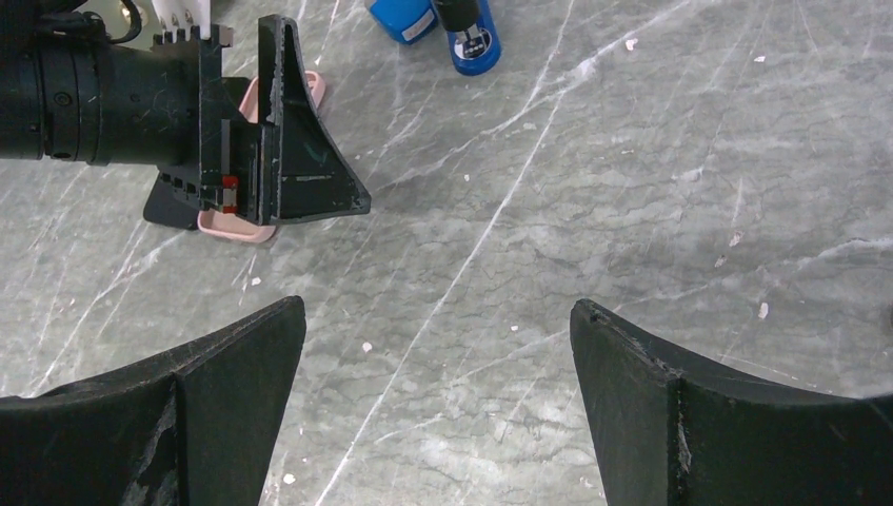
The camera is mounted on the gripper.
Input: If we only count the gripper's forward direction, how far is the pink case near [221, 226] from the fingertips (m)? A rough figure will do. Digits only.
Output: 0.17
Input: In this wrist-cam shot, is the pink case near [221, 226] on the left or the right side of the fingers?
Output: left
